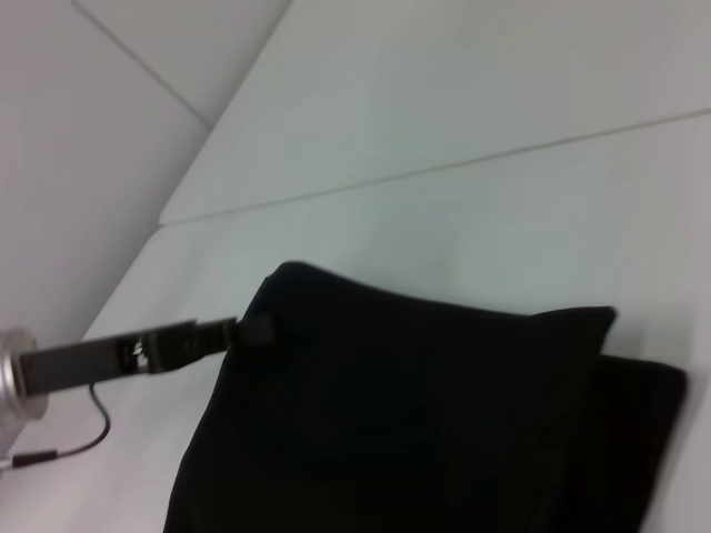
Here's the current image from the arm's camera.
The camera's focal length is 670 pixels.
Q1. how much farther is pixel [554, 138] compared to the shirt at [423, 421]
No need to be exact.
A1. 80 mm more distance.

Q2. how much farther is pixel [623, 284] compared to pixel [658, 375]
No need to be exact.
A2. 44 mm more distance.

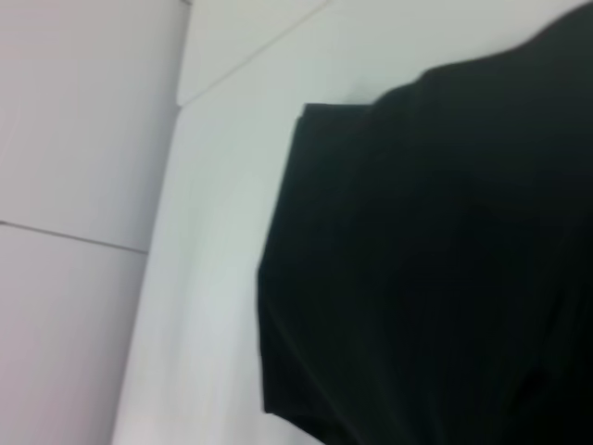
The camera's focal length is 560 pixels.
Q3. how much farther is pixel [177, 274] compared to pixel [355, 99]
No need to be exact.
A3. 244 mm more distance.

